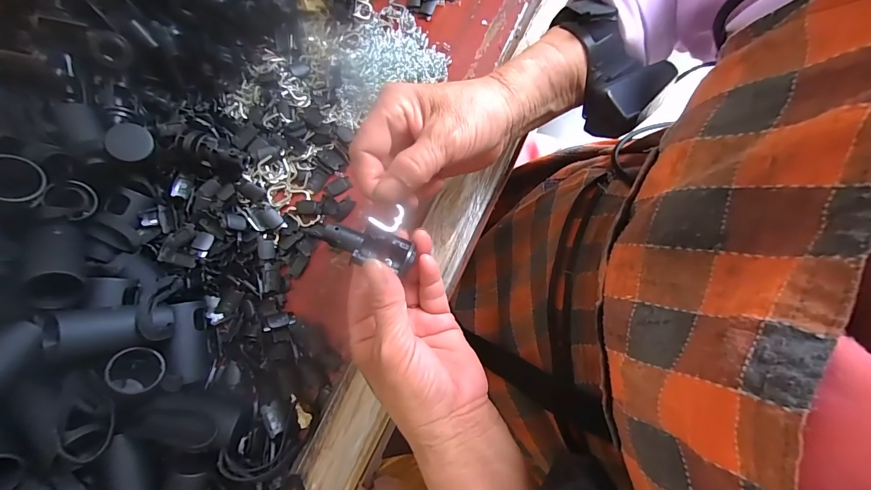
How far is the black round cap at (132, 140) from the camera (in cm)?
29.3
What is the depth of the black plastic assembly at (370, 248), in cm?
21.8
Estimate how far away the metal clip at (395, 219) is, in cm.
20.5
